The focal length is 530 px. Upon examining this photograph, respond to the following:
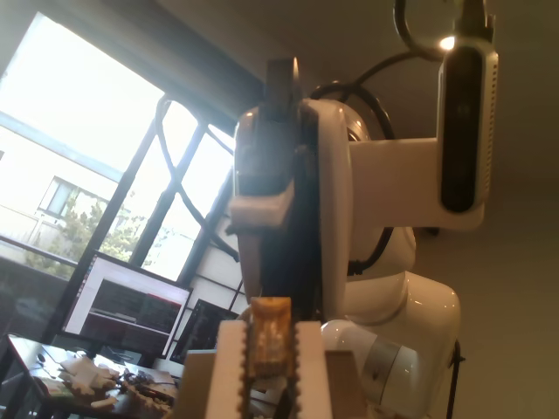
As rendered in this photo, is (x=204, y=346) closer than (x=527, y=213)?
Yes

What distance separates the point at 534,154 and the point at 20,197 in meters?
2.763

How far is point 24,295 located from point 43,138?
767 mm

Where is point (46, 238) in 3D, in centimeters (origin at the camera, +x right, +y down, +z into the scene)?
(-115.9, 12.5, 266.2)

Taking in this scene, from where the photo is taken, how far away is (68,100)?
2649 mm

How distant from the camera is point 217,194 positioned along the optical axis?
9.908 ft

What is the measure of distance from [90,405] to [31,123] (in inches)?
61.22

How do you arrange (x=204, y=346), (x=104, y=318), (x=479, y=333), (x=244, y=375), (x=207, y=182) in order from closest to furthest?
(x=244, y=375)
(x=104, y=318)
(x=204, y=346)
(x=207, y=182)
(x=479, y=333)

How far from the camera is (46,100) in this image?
2.604 metres

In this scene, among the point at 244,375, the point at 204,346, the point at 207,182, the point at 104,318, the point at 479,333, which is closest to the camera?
the point at 244,375

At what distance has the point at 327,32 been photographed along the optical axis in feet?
8.508

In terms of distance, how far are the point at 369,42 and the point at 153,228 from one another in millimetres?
1453

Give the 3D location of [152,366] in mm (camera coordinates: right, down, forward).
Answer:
(-545, 650, 2281)

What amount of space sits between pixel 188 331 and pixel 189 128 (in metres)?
1.175

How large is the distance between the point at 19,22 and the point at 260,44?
3.802 ft

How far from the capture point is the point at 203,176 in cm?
299.3

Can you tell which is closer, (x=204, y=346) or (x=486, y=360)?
(x=204, y=346)

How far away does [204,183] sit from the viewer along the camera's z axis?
299.5 cm

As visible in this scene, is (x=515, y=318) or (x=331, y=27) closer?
(x=331, y=27)

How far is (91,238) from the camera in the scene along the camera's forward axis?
272.9 centimetres

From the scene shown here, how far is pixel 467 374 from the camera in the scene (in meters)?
3.172

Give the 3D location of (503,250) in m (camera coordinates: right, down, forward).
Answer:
(1.432, 0.235, 3.447)

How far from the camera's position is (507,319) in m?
3.188
